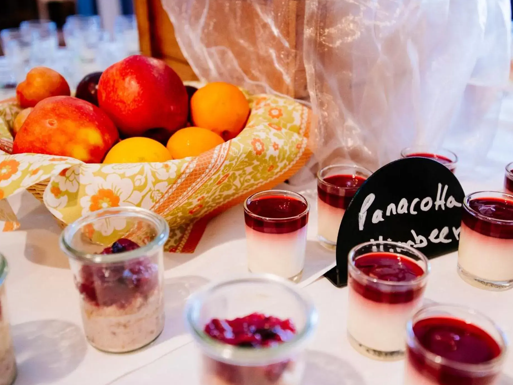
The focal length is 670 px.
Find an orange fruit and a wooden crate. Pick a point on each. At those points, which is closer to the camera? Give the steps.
Orange fruit: at (137, 151), depth ≈ 53.5 cm
Wooden crate: at (226, 41), depth ≈ 71.1 cm
Depths: 53.5 < 71.1
Closer to the camera: orange fruit
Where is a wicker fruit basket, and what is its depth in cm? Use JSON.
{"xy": [143, 180], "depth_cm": 49.6}
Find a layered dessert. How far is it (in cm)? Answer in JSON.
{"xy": [122, 300], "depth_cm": 43.3}
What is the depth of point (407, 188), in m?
0.522
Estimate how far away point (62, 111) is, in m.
0.546
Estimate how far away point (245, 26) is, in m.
0.681
